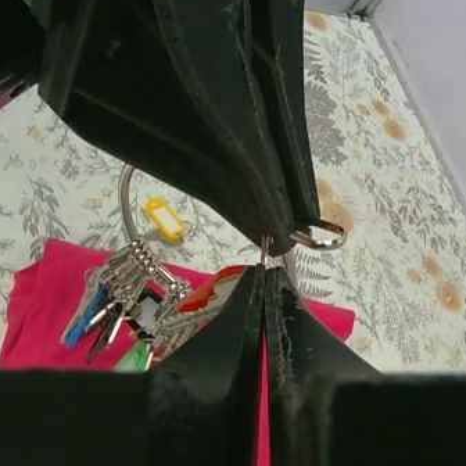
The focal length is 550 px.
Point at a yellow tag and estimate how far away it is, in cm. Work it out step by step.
Location: (158, 210)
Endpoints: (149, 199), (180, 237)
Apparent span = sqrt((180 - 149)**2 + (237 - 199)**2) = 49 px
Real span ~ 4.9 cm
Distance from the camera = focal length * real span / apparent span = 550 * 4.9 / 49 = 55.0 cm
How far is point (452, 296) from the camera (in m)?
0.671
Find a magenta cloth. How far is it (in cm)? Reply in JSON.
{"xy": [47, 293], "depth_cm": 41.9}
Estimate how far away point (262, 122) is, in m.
0.139
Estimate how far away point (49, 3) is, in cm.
10.5
